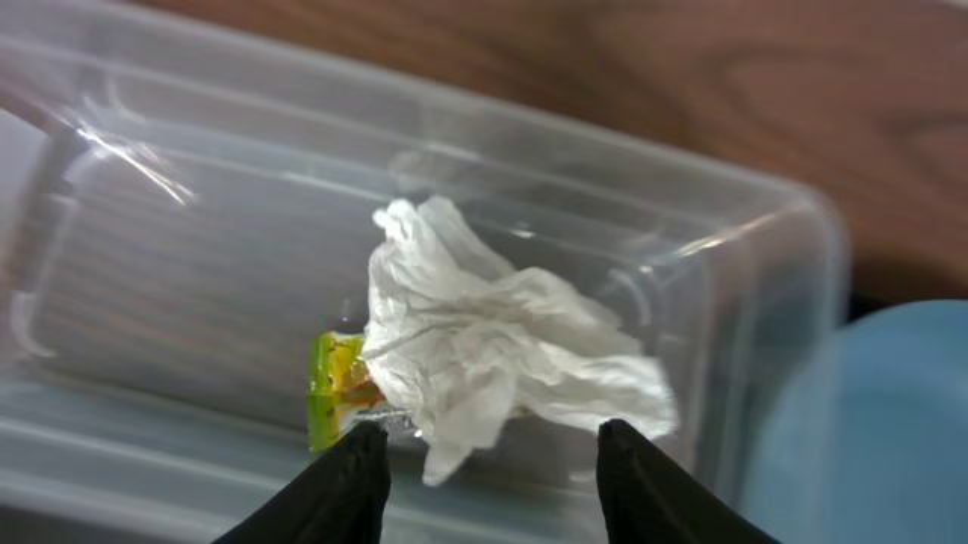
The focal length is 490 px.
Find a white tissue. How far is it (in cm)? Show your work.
Pixel: (492, 345)
Edges: (361, 354), (598, 303)
Size in the image = √((598 − 361)² + (354 − 303)²) = 242 px
Physical size ≈ 9.7 cm
Distance from the camera = focal length × physical size / size in the image = 490 × 9.7 / 242 = 19.6 cm
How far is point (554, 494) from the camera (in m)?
0.227
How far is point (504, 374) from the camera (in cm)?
18.4
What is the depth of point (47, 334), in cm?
22.2
